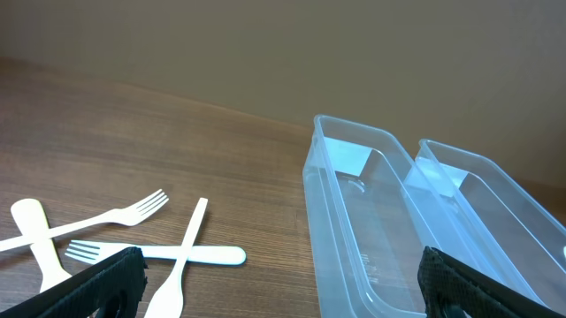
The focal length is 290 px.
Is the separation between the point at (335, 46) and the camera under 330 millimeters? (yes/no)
No
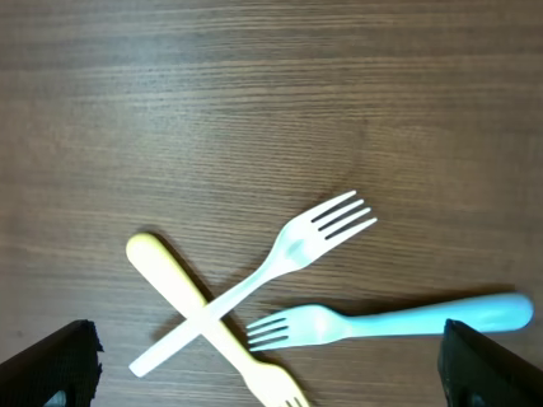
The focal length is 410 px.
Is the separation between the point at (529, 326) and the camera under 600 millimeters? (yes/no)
Yes
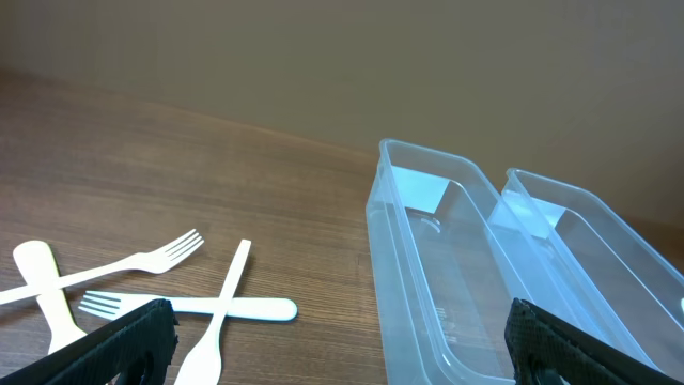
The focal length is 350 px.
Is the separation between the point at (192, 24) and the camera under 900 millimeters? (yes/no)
Yes
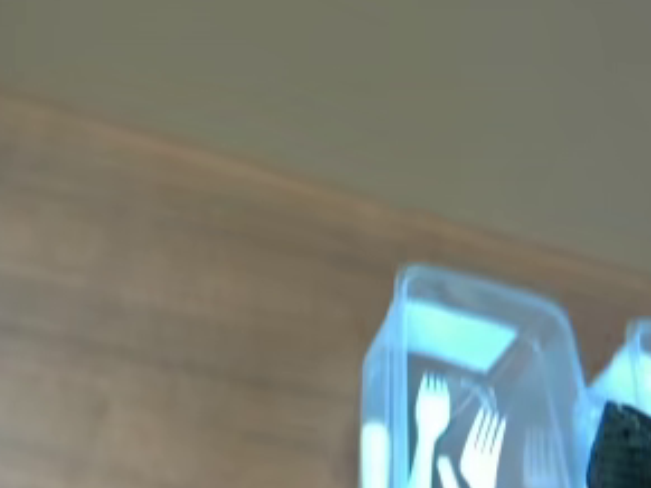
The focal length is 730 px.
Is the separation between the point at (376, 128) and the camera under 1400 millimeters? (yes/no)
Yes
